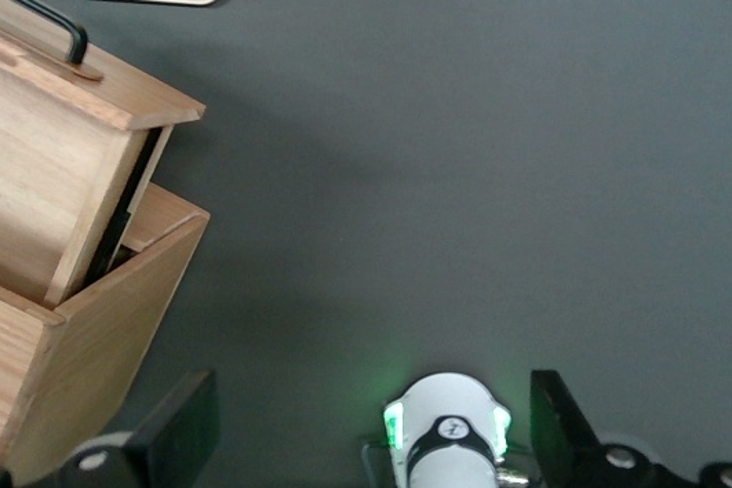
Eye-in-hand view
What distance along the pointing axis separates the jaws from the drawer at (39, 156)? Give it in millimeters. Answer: 295
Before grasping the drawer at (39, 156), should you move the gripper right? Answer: No
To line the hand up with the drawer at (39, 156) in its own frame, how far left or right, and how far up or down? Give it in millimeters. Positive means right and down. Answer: -297, -51
